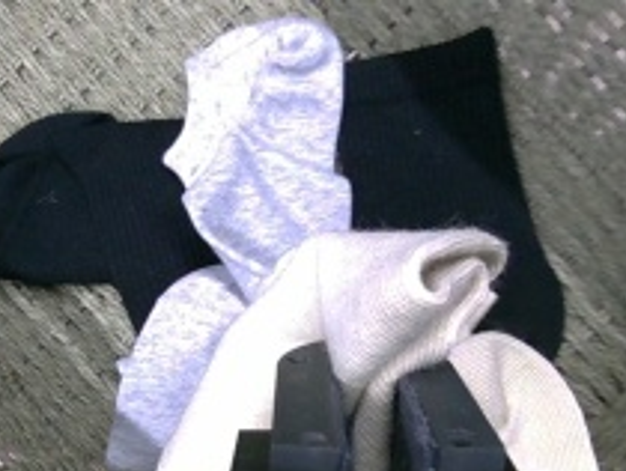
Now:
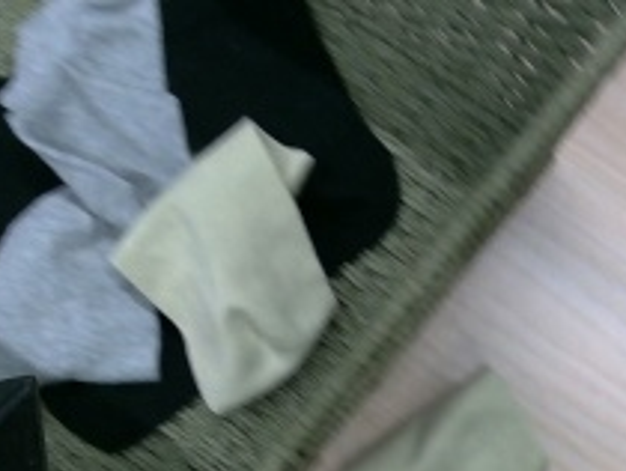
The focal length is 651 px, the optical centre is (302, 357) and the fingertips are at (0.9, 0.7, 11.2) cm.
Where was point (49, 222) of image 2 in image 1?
[205, 311]
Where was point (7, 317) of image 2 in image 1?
[149, 404]
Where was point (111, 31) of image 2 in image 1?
[291, 95]
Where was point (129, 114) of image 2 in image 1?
[299, 197]
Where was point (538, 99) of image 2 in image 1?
out of view
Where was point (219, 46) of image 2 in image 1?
[400, 126]
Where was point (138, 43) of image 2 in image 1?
[316, 111]
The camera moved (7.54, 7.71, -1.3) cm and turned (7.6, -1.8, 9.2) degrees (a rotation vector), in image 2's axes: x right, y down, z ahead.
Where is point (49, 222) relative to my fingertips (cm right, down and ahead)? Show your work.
In image 1: (205, 311)
Lens distortion: small
With the camera's turn undone = (205, 311) rotated by (-7.6, 1.8, -9.2) degrees = (227, 412)
Shift in y = 412 - 222 = 190 px
Pixels from centre = 412 - 357 = 55 px
Depth = (focal length * move down - pixels from centre * move ahead) / shift = (651 * 7.71 - 55 * (-1.3)) / 190 = (5019.21 - (-71.5)) / 190 = 5090.71 / 190 = 26.8 cm
Right of the camera = (x - centre x) * depth / focal length = (49 - 302) * 26.8 / 651 = -10.4 cm
Down from the camera = (y - centre y) * depth / focal length = (222 - 357) * 26.8 / 651 = -5.6 cm
Offset = (right, down, depth) - fingertips = (-10.4, -5.6, 26.8) - (0.9, 0.7, 11.2) = (-11.3, -6.3, 15.6) cm
Is that point where the fingertips would close? no
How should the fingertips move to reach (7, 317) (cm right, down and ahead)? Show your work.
In image 1: (149, 404)
Lens distortion: small
With the camera's turn undone = (149, 404) rotated by (-7.6, 1.8, -9.2) degrees = (184, 514)
Shift in y = 514 - 317 = 197 px
Pixels from centre = 514 - 357 = 157 px
Depth = (focal length * move down - pixels from centre * move ahead) / shift = (651 * 7.71 - 157 * (-1.3)) / 197 = (5019.21 - (-204.1)) / 197 = 5223.31 / 197 = 26.5 cm
Right of the camera = (x - centre x) * depth / focal length = (7 - 302) * 26.5 / 651 = -12.0 cm
Down from the camera = (y - centre y) * depth / focal length = (317 - 357) * 26.5 / 651 = -1.6 cm
Offset = (right, down, depth) - fingertips = (-12.0, -1.6, 26.5) - (0.9, 0.7, 11.2) = (-12.9, -2.3, 15.3) cm
Is that point where the fingertips would close? no
